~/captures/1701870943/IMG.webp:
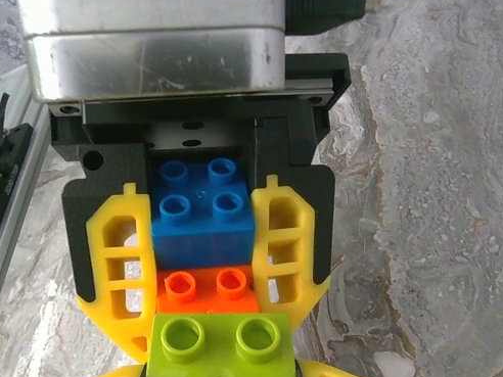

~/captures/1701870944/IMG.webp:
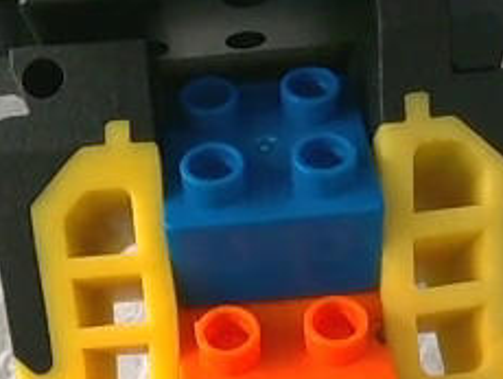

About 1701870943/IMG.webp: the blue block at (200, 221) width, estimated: 3 cm
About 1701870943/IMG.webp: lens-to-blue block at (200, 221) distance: 12 cm
